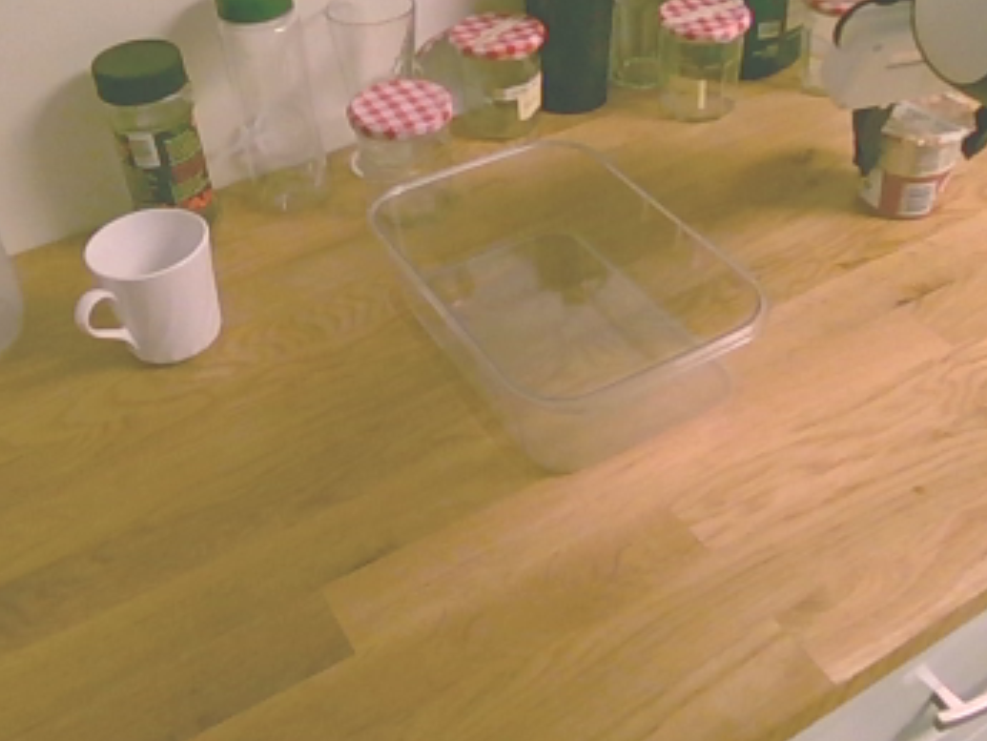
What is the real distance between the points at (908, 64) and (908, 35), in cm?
3.0
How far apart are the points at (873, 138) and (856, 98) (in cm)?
6.6
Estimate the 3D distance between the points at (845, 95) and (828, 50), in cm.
3.3
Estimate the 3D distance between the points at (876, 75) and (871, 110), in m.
0.05
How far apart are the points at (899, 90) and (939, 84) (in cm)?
2.9
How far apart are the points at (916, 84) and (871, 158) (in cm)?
8.9
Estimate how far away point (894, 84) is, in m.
0.77
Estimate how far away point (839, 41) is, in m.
0.75
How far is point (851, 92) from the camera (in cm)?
76.9
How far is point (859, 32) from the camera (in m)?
0.73
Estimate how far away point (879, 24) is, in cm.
72.8
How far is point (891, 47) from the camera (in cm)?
73.7
